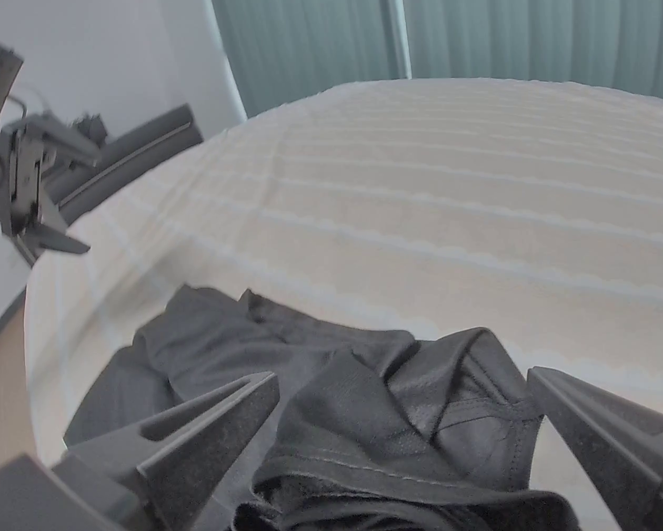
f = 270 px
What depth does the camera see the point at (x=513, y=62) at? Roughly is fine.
Roughly 88 cm.
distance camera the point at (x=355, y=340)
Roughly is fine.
Around 17 cm.
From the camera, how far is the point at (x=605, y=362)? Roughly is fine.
Approximately 11 cm.
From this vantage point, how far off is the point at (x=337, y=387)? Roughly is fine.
I'd say 12 cm.
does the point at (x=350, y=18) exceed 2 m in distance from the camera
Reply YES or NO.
NO
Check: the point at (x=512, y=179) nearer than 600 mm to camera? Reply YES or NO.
YES
